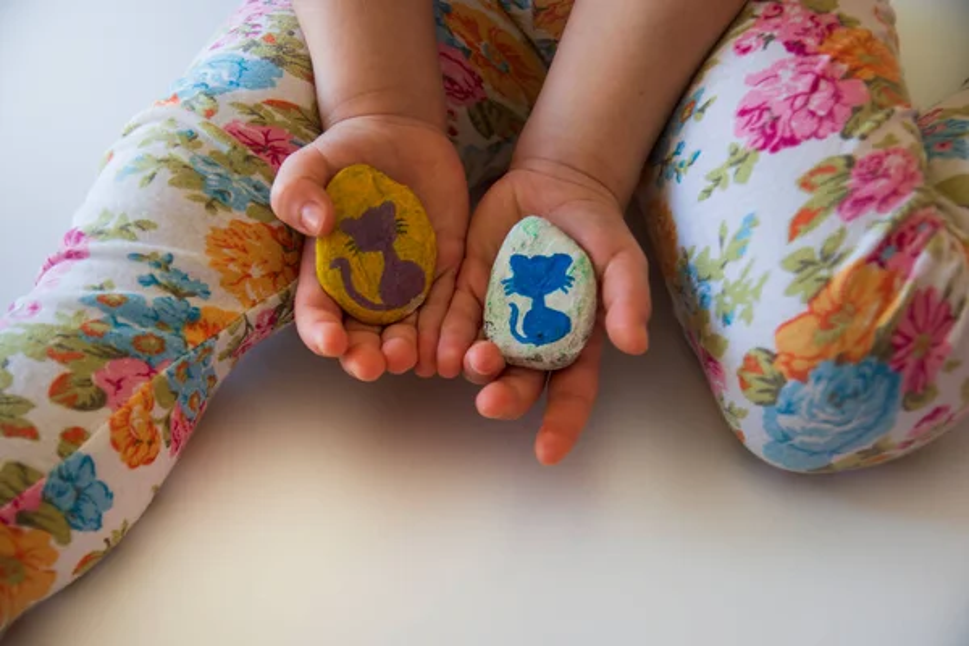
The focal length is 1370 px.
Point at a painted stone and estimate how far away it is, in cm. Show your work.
Position in the image: (377, 247)
Edge pixels: (367, 167), (385, 323)
Size in the image = sqrt((385 - 367)^2 + (323 - 167)^2) = 157 px
Real size ≈ 5.7 cm
Depth = focal length * real size / size in the image = 1370 * 5.7 / 157 = 49.7 cm
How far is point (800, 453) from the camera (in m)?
0.47
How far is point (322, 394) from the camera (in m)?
0.51
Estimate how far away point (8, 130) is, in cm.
63.7
